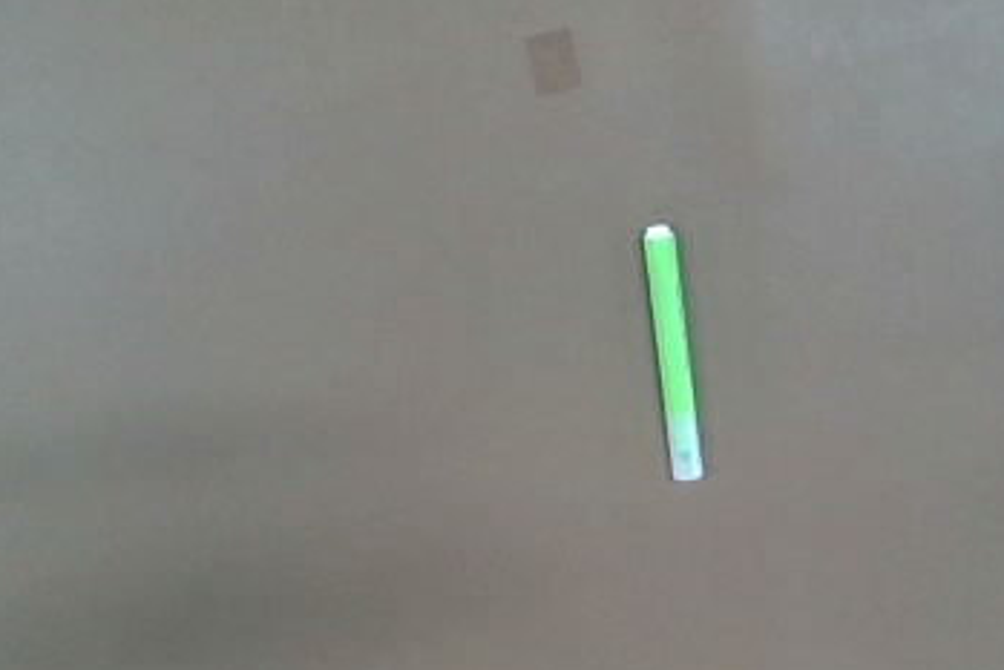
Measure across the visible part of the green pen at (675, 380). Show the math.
Physical span: about 13.4 cm
Edge pixels: (658, 225), (687, 479)
Apparent span = sqrt((687 - 658)^2 + (479 - 225)^2) = 256 px
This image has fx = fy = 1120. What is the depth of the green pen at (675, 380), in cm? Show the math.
Depth = focal length * physical span / apparent span = 1120 * 13.4 / 256 = 58.6 cm
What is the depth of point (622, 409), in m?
0.59
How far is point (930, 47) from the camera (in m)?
0.56
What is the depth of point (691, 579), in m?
0.60
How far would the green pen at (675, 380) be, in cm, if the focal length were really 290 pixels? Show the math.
Depth = focal length * physical span / apparent span = 290 * 13.4 / 256 = 15.2 cm
